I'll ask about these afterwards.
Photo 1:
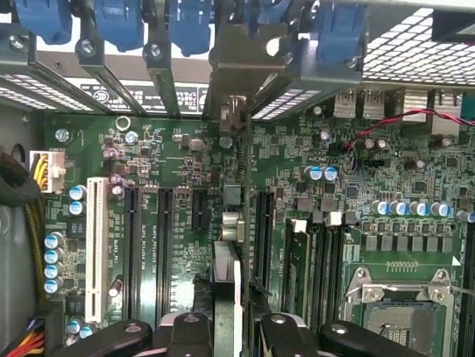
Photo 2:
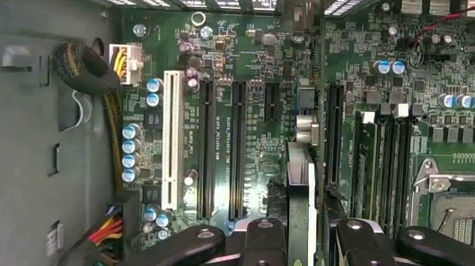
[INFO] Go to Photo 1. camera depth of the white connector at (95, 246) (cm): 20.3
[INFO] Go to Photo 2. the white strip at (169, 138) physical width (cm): 1.3
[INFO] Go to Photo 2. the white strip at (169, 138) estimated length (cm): 8.6
